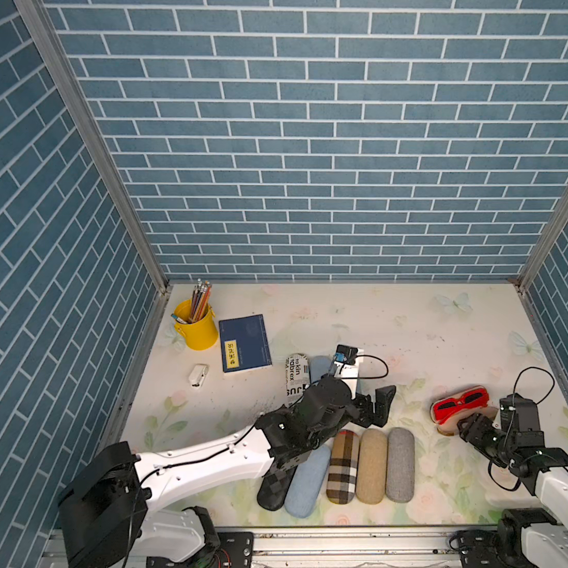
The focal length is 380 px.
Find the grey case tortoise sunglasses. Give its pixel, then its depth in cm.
(400, 441), 86.8 cm
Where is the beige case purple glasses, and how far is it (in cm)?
(372, 472), 82.0 cm
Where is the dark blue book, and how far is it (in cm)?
(245, 343), 107.5 cm
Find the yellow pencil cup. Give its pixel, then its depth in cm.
(200, 334), 100.4 cm
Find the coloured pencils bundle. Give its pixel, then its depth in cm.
(200, 295), 98.2 cm
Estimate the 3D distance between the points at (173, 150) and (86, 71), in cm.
21.5
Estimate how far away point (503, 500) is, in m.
0.824
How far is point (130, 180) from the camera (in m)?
0.990
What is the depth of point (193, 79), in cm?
80.9
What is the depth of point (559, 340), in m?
1.100
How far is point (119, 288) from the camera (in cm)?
103.9
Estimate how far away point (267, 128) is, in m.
0.886
